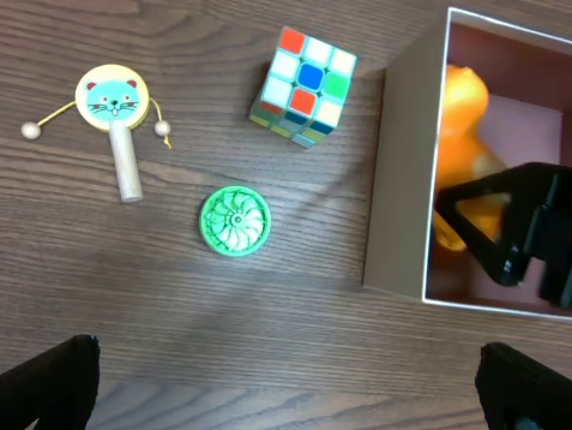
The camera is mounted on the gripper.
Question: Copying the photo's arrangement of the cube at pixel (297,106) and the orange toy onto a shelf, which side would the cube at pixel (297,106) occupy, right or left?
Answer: left

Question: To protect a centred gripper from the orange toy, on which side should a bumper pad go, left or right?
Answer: right

